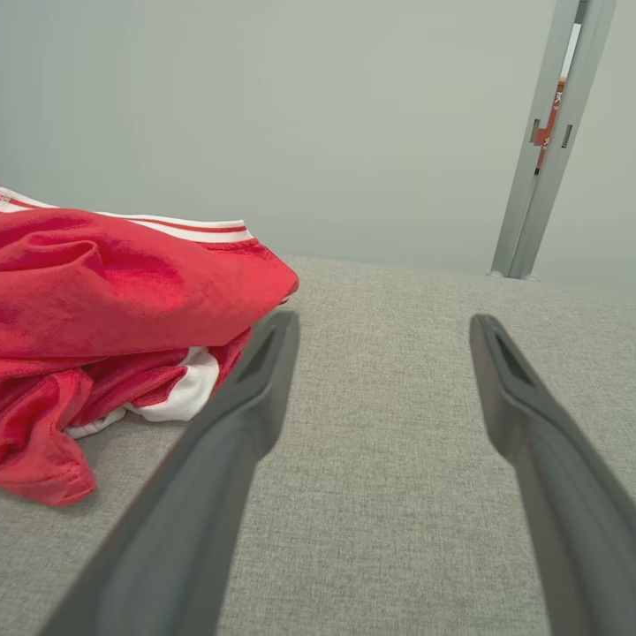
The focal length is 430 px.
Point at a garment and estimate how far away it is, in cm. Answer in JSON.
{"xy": [50, 316], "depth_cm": 19.7}
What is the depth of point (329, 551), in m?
0.20
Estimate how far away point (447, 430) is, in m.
0.26
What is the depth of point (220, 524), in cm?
6.6
